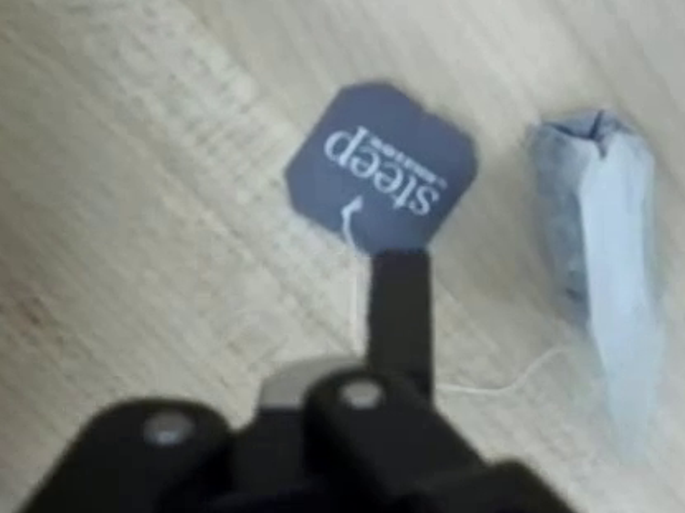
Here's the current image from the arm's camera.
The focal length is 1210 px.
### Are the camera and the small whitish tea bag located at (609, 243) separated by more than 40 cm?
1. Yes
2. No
2

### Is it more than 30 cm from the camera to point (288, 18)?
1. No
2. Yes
1

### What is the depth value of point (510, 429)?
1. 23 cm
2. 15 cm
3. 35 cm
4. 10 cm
1

